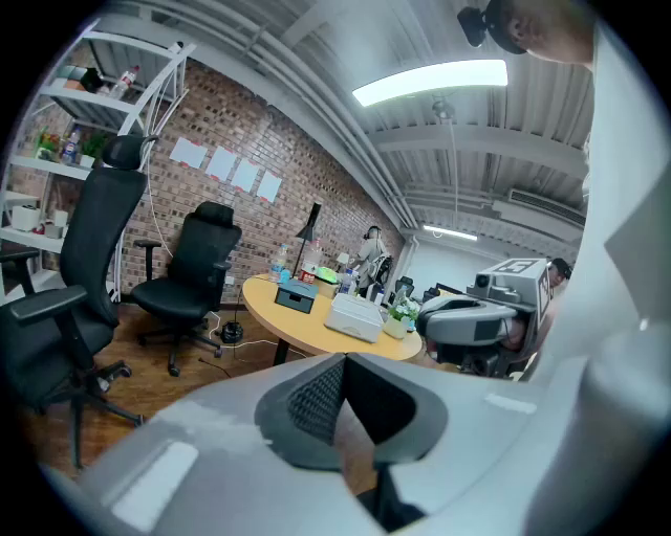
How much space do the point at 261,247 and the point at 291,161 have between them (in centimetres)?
103.5

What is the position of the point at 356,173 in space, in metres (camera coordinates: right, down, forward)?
(0.285, -1.525, 2.246)

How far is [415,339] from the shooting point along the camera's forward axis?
2.205ft

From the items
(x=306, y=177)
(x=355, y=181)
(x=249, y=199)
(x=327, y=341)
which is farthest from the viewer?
(x=355, y=181)

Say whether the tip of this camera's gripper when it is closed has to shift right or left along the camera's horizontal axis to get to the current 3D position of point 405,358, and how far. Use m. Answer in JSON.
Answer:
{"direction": "right", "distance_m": 0.216}

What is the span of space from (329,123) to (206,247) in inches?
72.97

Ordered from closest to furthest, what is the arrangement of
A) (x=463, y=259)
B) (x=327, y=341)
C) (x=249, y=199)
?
(x=327, y=341) < (x=249, y=199) < (x=463, y=259)

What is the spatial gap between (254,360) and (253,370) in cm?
10.4

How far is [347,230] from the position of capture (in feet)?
8.517

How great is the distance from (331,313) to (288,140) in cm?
188.8

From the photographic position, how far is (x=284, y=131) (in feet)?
4.398

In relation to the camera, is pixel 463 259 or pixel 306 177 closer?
pixel 306 177

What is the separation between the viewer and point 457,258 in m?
3.372

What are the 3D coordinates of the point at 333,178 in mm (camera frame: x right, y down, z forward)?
(-68, -1291, 2036)

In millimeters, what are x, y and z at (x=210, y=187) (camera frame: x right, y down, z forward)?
(-1138, -732, 1080)

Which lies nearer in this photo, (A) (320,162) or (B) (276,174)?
(B) (276,174)

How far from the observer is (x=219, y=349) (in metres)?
0.903

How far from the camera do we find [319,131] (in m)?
1.588

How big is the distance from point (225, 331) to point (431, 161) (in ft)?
10.336

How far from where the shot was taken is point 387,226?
140.46 inches

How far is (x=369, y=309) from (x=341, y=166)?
2.175 metres

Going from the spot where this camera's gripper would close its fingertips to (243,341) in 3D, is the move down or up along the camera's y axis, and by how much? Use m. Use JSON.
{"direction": "down", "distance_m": 0.575}

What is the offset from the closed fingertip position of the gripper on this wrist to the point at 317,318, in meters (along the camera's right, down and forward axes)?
(-0.090, 0.132, 0.472)

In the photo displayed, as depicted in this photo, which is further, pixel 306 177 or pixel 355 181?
pixel 355 181

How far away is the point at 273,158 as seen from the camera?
54.57 inches

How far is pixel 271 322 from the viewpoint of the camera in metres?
0.417

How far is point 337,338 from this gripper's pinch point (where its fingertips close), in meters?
0.403
